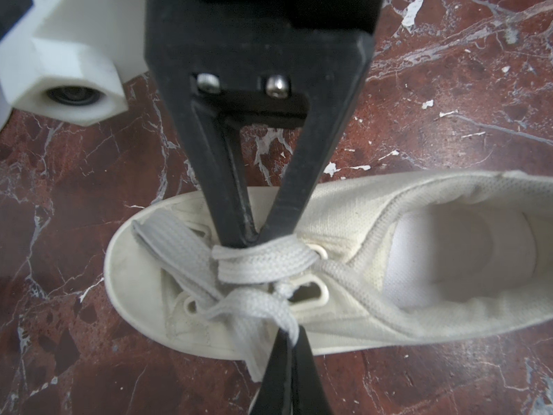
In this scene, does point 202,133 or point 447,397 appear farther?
point 447,397

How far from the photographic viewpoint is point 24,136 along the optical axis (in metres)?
0.252

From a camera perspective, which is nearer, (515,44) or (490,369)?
(490,369)

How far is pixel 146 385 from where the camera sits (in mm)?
181

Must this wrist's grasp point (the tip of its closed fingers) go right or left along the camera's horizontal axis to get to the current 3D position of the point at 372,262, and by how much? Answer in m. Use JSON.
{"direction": "right", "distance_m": 0.030}

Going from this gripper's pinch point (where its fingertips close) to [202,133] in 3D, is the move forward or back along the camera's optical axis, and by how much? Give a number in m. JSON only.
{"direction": "back", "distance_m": 0.018}

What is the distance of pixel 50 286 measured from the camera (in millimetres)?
216

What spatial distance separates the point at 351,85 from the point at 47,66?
10.6 cm

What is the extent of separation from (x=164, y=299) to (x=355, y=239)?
109 millimetres

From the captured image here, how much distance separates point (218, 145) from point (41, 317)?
0.804 feet

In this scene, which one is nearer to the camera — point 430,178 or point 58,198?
point 430,178

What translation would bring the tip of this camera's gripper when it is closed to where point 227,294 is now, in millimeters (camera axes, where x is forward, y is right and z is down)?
(1, -25, -18)

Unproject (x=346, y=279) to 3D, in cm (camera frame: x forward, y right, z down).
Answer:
(7.7, 2.4, 2.3)

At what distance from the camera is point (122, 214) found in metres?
0.210

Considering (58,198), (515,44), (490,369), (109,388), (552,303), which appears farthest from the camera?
(58,198)

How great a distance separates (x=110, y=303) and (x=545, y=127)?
1.108 ft

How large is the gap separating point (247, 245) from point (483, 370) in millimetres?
161

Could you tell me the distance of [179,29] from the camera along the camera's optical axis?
0.219 feet

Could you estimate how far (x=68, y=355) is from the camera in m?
0.201

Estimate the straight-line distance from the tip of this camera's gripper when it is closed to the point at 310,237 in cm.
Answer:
4.0

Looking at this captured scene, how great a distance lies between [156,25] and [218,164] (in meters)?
0.039

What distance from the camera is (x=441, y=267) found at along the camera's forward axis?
0.404 ft

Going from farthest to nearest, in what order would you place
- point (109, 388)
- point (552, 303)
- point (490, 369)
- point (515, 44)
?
point (109, 388), point (515, 44), point (490, 369), point (552, 303)

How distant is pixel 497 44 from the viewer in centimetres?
15.4

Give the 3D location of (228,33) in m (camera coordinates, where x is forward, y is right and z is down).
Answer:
(0.064, -0.013, -0.044)

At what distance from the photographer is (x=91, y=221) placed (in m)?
0.216

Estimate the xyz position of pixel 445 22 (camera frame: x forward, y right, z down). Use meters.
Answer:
(0.166, 0.128, -0.130)
